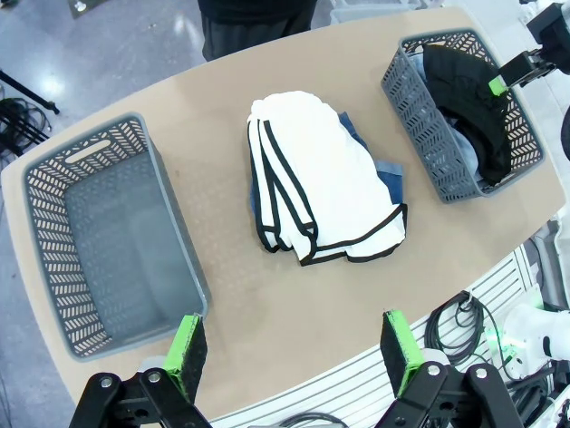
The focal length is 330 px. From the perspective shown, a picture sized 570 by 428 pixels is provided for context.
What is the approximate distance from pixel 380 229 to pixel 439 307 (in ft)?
1.09

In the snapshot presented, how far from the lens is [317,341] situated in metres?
0.51

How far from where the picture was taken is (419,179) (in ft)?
1.88

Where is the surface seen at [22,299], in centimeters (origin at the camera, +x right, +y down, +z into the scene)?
(-133.0, 43.2, 123.1)

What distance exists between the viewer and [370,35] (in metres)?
0.61

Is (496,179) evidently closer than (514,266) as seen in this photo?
Yes

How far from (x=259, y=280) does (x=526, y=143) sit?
577 mm

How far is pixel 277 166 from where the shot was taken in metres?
0.47

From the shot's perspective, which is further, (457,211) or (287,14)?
(287,14)

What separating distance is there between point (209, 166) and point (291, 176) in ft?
0.51

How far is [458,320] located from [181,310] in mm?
617

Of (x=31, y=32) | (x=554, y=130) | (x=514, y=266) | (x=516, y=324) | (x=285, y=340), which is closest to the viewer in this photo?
(x=285, y=340)

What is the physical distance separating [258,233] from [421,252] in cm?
29.7

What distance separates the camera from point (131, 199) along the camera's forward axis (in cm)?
51.5

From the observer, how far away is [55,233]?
0.44m

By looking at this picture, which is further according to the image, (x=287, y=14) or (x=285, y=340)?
(x=287, y=14)

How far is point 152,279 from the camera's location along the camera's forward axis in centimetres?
49.9

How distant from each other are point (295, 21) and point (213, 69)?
1.112 feet

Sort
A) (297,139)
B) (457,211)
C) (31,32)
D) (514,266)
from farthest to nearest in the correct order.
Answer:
1. (31,32)
2. (514,266)
3. (457,211)
4. (297,139)

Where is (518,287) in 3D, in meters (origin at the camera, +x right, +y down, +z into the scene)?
(0.639, 0.201, 0.718)

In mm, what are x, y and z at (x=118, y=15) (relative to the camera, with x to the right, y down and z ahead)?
(-999, -1188, 1526)

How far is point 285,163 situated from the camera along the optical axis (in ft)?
1.55

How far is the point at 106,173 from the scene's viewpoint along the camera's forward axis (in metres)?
0.52
